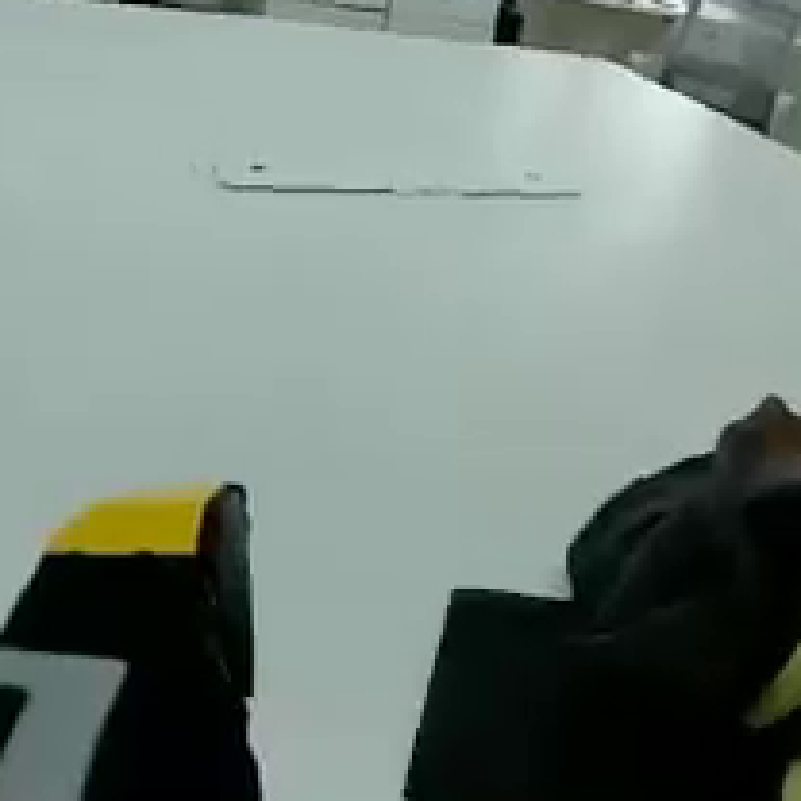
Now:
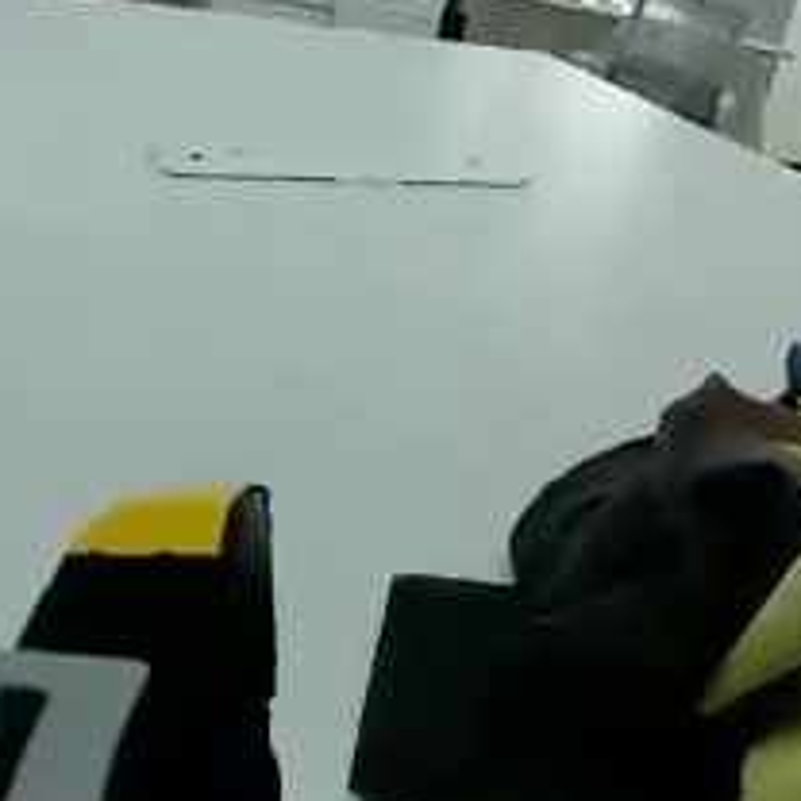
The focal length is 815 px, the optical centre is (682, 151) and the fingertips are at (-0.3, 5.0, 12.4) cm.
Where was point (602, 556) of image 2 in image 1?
[660, 570]
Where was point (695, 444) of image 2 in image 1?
[749, 466]
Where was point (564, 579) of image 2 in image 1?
[622, 593]
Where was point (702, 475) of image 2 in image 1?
[755, 497]
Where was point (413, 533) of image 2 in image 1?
[457, 548]
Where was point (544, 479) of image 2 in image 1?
[602, 497]
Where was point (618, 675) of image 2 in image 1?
[671, 690]
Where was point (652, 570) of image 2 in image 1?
[706, 586]
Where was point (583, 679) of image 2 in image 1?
[637, 694]
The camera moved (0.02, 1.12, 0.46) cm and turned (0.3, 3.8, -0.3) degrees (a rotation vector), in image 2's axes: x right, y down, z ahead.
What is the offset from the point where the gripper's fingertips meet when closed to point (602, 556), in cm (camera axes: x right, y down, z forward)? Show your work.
Match in image 1: (660, 570)
Lens distortion: too large to triangulate
Depth ≈ 19.5 cm
Right of the camera ≈ -2.1 cm
Down from the camera ≈ 10.7 cm
From the fingertips = (right, down, depth) - fingertips = (-2.1, 10.7, 19.5) - (-0.3, 5.0, 12.4) = (-1.8, 5.7, 7.1) cm
Is that point where the fingertips would close? no
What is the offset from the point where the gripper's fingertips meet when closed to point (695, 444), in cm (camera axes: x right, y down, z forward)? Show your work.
Match in image 1: (749, 466)
Lens distortion: too large to triangulate
Depth ≈ 21.8 cm
Right of the camera ≈ 0.4 cm
Down from the camera ≈ 8.2 cm
From the fingertips = (right, down, depth) - fingertips = (0.4, 8.2, 21.8) - (-0.3, 5.0, 12.4) = (0.7, 3.2, 9.4) cm
Is that point where the fingertips would close? no
